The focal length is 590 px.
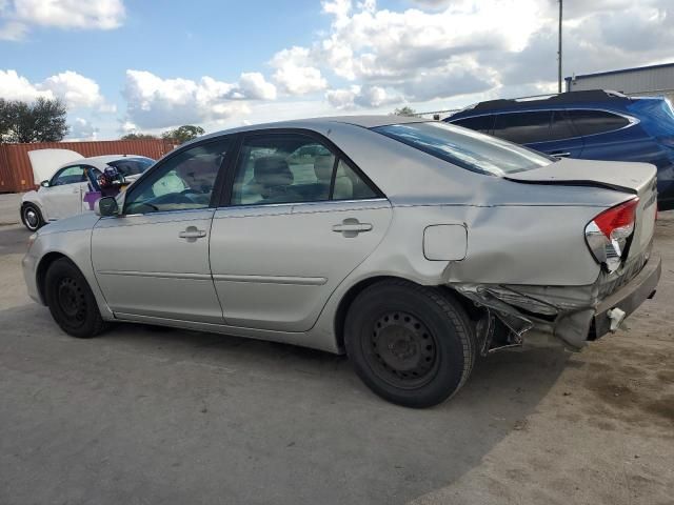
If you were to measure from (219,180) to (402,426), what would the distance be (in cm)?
198

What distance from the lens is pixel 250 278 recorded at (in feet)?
12.0

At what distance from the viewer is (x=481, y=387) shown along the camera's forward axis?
350cm

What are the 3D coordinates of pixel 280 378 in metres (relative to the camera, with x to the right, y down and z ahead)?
(-0.37, 0.83, 3.87)

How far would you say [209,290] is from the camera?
3.91m

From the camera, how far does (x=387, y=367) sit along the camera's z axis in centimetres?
333

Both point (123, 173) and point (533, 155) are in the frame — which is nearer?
point (533, 155)

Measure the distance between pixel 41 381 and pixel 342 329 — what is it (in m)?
2.19

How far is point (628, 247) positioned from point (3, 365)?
14.2ft

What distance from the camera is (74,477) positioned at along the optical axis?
2830mm

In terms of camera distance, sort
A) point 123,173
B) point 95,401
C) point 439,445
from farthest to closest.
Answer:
point 123,173, point 95,401, point 439,445

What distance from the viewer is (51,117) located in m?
52.3

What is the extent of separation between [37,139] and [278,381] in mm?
55893

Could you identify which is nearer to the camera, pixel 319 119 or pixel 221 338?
pixel 319 119

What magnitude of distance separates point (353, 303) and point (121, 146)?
32.2m

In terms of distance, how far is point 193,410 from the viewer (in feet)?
11.3

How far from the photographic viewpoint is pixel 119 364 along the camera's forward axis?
4293 millimetres

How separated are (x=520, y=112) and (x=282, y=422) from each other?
6.13 m

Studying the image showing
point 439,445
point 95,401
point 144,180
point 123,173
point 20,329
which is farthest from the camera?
point 123,173

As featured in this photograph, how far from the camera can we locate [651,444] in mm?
2781

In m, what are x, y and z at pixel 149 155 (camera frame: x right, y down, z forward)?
(-10.62, -5.50, 33.25)

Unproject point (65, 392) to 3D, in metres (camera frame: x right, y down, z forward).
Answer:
(-1.77, 0.92, 3.84)

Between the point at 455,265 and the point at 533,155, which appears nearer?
the point at 455,265
